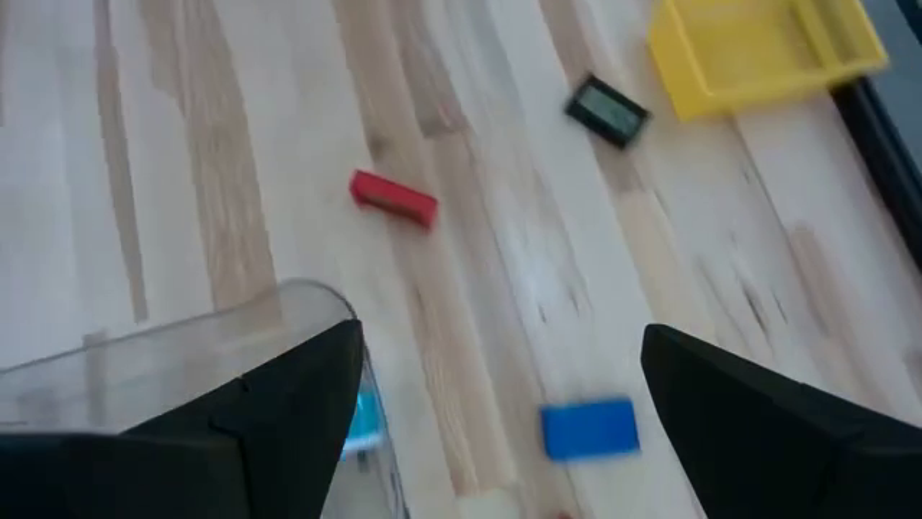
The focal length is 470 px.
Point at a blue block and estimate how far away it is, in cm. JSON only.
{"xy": [589, 430], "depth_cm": 31.3}
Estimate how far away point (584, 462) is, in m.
0.32
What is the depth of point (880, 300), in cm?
36.7
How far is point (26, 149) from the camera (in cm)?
35.0
